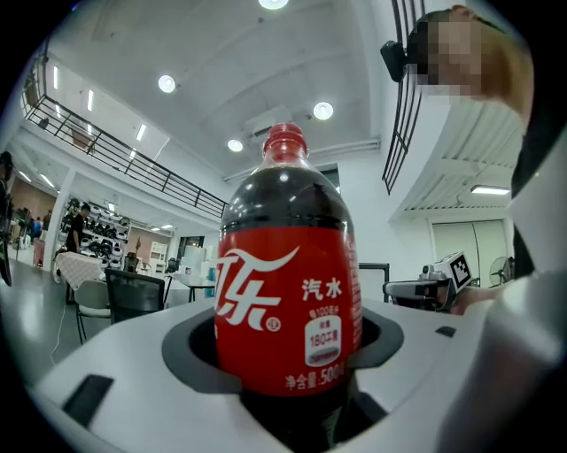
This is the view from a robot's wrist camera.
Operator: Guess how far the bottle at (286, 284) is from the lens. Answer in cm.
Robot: 5.3
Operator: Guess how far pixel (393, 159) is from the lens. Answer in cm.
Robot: 235.2
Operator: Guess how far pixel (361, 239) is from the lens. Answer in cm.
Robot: 320.9
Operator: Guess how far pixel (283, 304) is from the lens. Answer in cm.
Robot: 5.1
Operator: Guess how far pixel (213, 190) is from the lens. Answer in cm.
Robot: 509.7
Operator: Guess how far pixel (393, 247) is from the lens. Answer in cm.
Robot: 275.6
